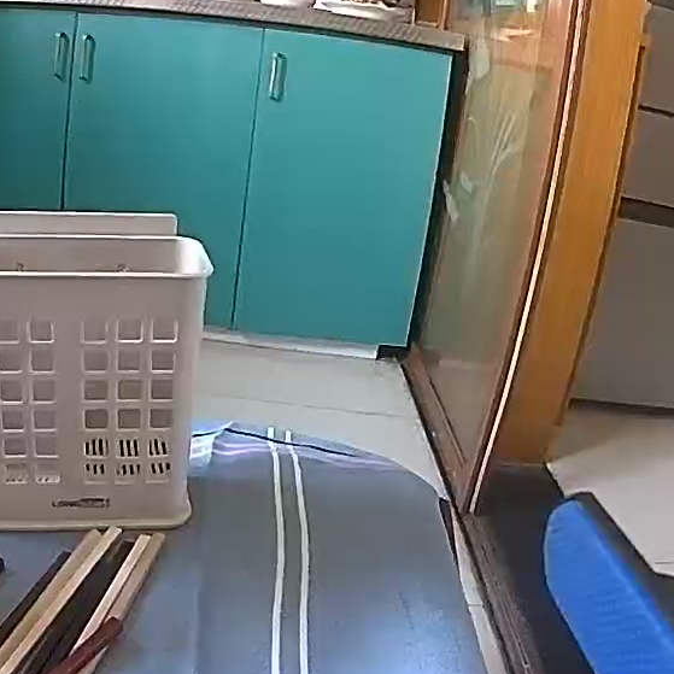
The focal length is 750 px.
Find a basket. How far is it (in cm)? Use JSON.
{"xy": [70, 393], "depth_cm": 37.1}
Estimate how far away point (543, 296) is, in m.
1.224
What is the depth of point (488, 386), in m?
1.154
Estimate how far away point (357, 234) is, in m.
1.657
